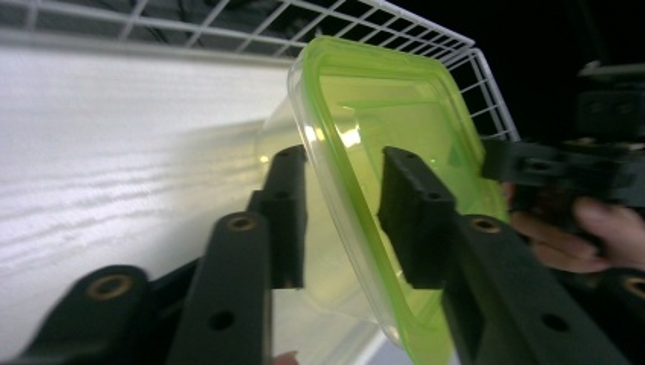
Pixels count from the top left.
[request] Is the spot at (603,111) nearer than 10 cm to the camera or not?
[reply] No
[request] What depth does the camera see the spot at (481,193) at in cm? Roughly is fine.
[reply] 21
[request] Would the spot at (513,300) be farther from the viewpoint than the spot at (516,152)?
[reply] No
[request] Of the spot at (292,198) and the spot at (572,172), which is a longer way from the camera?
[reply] spot at (572,172)
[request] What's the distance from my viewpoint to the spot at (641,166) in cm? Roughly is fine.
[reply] 17
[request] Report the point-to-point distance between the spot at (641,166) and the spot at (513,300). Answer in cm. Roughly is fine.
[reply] 18
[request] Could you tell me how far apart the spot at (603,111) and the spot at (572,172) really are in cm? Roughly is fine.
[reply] 9
